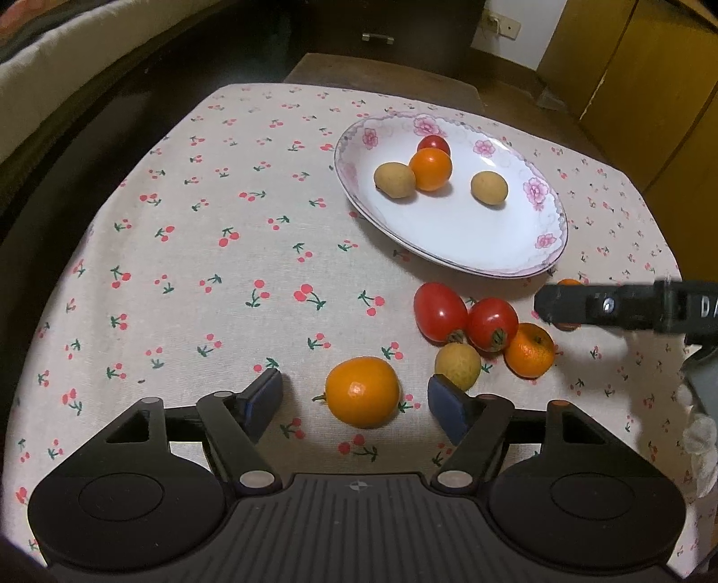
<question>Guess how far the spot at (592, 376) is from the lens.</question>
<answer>194mm</answer>
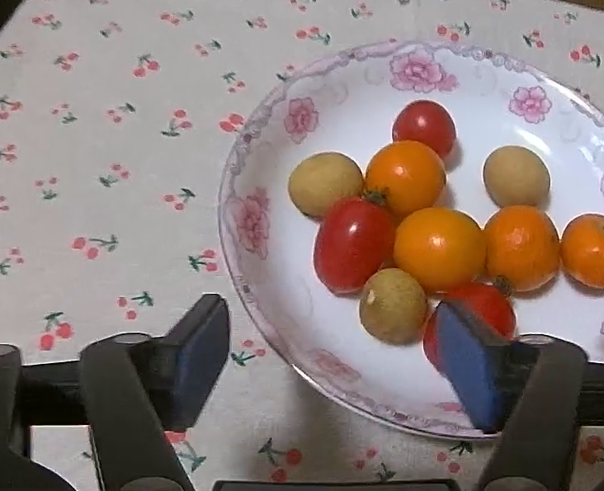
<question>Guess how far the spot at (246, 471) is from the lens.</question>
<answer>212mm</answer>
